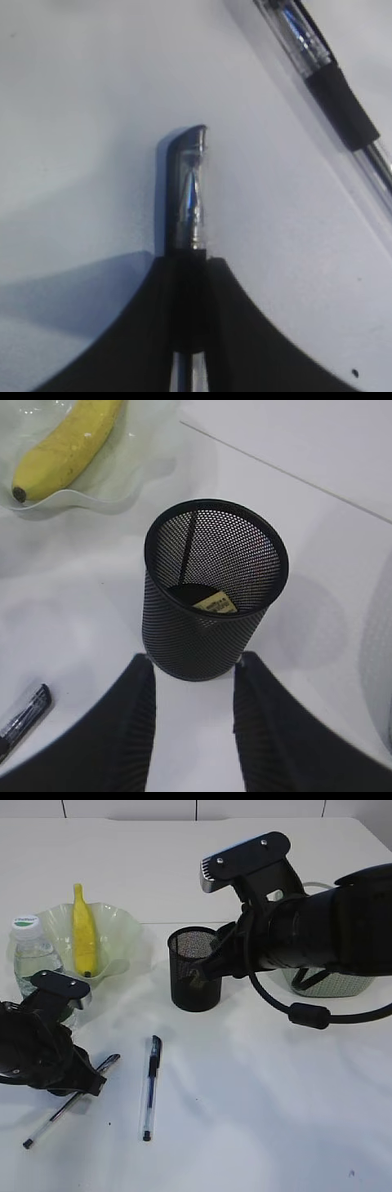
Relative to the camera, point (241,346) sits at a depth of 7.6 cm.
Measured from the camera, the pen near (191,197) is 12.7 cm away.
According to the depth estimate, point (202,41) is 13.6 cm from the camera.
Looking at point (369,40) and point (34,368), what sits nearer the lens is point (34,368).
